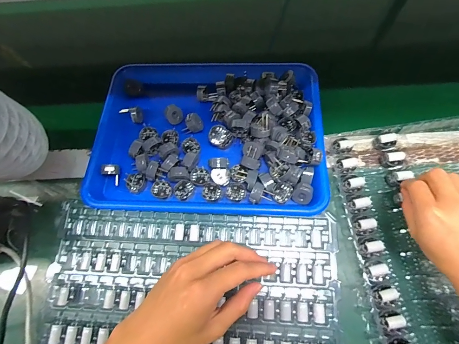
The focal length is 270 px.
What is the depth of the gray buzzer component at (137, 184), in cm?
37.1
